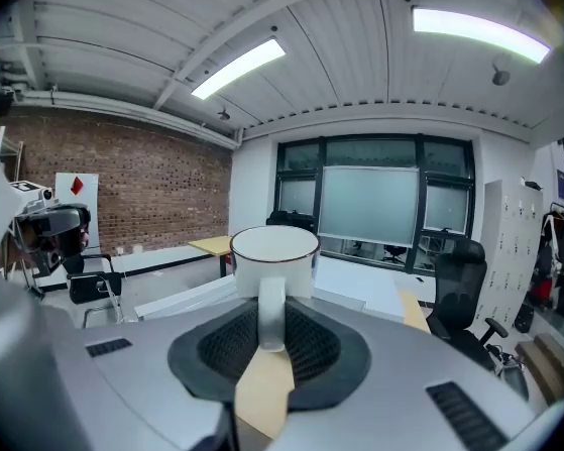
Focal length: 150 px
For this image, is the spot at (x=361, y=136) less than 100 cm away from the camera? no
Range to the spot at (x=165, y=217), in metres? The depth is 2.289 m.
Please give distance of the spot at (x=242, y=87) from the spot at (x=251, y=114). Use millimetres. Roughly 742 mm.
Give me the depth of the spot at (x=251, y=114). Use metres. The camera is 2.409 m from the spot at (x=251, y=114).
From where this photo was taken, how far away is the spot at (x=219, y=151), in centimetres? Its depth is about 302.0 cm.
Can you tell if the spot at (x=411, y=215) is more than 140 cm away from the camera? yes
